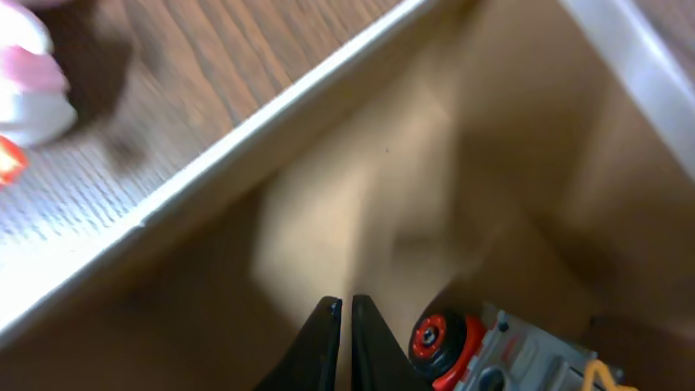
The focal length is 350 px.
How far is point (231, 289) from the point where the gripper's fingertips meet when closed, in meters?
0.079

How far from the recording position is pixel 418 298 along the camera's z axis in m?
0.176

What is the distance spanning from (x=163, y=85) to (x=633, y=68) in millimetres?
179

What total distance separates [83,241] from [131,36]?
0.314ft

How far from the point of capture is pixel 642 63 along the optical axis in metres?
0.099

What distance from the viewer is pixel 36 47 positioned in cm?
12.0

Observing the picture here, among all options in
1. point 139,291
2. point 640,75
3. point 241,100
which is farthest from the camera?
point 241,100

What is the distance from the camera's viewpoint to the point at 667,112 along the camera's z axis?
0.102m

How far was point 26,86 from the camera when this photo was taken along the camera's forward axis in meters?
0.119

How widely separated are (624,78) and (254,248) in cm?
14.8

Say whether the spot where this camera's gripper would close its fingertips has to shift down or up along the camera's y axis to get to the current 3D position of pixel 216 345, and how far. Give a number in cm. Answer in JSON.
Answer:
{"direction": "down", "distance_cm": 3.1}

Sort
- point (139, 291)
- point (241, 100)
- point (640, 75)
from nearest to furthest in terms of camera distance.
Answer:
point (640, 75), point (139, 291), point (241, 100)

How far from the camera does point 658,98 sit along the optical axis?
10.2cm

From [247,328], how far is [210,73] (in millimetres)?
119

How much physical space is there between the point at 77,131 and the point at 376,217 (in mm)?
141

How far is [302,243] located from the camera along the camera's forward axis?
0.534 feet

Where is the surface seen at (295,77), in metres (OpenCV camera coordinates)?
(-0.024, -0.058, 0.175)

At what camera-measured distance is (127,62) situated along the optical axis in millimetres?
160

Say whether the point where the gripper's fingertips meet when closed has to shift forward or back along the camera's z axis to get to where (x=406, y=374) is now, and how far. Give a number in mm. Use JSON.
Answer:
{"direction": "back", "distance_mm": 35}

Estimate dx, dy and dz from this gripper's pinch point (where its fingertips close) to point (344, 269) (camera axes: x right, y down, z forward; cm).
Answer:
(0.1, 0.1, 7.2)

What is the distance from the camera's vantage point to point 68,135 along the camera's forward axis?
0.155 meters

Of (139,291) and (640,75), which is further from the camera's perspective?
(139,291)

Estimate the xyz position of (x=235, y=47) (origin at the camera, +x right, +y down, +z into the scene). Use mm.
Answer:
(-53, -71, 170)

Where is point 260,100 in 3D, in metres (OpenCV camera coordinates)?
(-0.041, -0.045, 0.171)

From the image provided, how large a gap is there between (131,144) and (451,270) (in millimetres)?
165

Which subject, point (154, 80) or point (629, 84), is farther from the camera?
point (154, 80)

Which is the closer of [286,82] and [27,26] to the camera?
[27,26]
